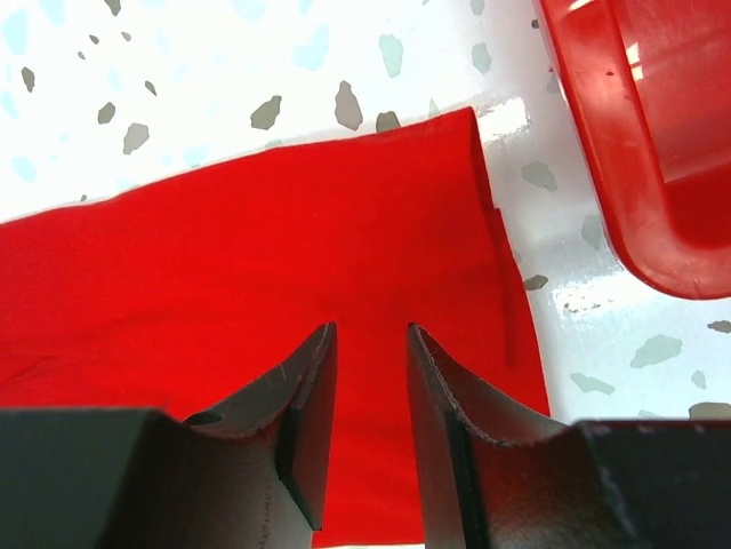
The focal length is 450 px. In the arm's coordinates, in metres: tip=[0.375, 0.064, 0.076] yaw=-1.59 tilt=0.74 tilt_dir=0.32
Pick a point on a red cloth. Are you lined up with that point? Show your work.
Red cloth: pixel (161, 294)
Going straight down, the gripper lands at: (409, 298)
Gap right in the image ≈ -0.136 m
Gap up in the image ≈ -0.006 m
Image right, in the arm's axes = (cos(yaw), sin(yaw)) = (cos(-1.59), sin(-1.59)) = (-0.019, -1.000)
Image up, in the arm's axes = (-sin(yaw), cos(yaw)) = (1.000, -0.019)
Move = gap right × image right + gap up × image up = -0.136 × (-0.019, -1.000) + (-0.006) × (1.000, -0.019) = (-0.003, 0.136) m
Goal = tip + move = (0.375, 0.064) + (-0.003, 0.136) = (0.372, 0.200) m
Distance to move = √((-0.003)² + 0.136²) = 0.136 m
Lined up (within 0.02 m)? 0.136 ≥ 0.02, so no
